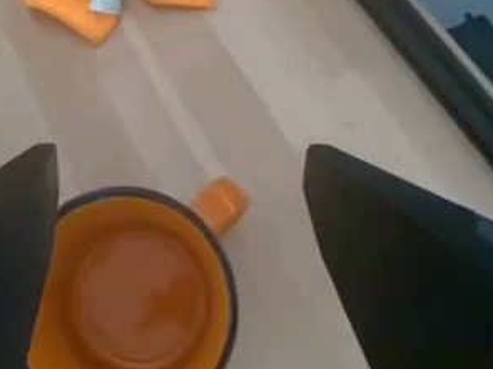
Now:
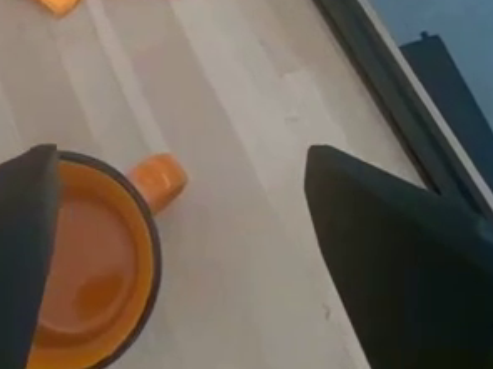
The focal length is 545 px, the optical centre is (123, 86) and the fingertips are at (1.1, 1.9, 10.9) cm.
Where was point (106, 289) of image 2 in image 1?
[179, 320]
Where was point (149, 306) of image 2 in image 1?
[230, 339]
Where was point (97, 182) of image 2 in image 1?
[156, 214]
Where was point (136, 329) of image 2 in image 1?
[220, 365]
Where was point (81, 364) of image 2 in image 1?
out of view
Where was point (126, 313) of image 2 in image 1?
[205, 347]
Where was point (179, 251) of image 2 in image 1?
[249, 274]
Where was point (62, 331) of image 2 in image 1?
[134, 367]
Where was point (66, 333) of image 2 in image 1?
[139, 368]
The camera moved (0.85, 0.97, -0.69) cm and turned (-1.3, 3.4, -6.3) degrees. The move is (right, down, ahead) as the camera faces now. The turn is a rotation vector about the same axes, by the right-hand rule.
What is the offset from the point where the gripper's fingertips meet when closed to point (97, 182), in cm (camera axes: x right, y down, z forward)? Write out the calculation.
Same point in image 1: (156, 214)
Lens distortion: small
Corrected for the turn = (156, 214) rotated by (1.3, -3.4, 6.3) degrees = (110, 202)
Disparity in y = 202 - 182 = 20 px
Pixels from centre = 202 - 86 = 116 px
Depth = (focal length * move down - pixels from centre * move ahead) / disparity = (545 * 0.97 - 116 * (-0.69)) / 20 = (528.65 - (-80.04)) / 20 = 608.69 / 20 = 30.4 cm
Right of the camera = (x - centre x) * depth / focal length = (97 - 123) * 30.4 / 545 = -1.5 cm
Down from the camera = (y - centre y) * depth / focal length = (182 - 86) * 30.4 / 545 = 5.4 cm
Offset = (right, down, depth) - fingertips = (-1.5, 5.4, 30.4) - (1.1, 1.9, 10.9) = (-2.6, 3.5, 19.5) cm
Would the fingertips close on that exact spot? no
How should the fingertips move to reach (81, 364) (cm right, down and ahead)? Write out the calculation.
Same point in image 1: out of view, so can't triangulate
Depth by eye: about 26.6 cm
Right of the camera = (x - centre x) * depth / focal length = (81 - 123) * 26.6 / 545 = -2.0 cm
Down from the camera = (y - centre y) * depth / focal length = (364 - 86) * 26.6 / 545 = 13.6 cm
Offset = (right, down, depth) - fingertips = (-2.0, 13.6, 26.6) - (1.1, 1.9, 10.9) = (-3.1, 11.7, 15.7) cm
Would the fingertips close on that exact spot? no
